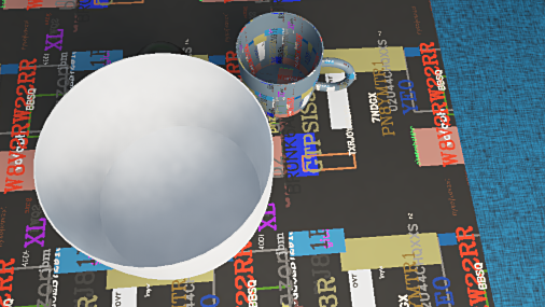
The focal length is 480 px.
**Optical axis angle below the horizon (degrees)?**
65

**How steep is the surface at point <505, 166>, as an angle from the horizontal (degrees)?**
0

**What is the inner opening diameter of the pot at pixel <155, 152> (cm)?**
20

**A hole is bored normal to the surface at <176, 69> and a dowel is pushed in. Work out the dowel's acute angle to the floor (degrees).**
1

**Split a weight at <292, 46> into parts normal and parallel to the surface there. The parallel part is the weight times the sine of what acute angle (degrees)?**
83

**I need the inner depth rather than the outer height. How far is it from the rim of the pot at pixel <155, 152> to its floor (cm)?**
11

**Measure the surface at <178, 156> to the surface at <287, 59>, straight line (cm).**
18

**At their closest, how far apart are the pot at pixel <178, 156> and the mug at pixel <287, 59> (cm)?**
3

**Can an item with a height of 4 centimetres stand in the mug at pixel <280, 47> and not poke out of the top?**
Yes

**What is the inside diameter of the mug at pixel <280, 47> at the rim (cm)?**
9

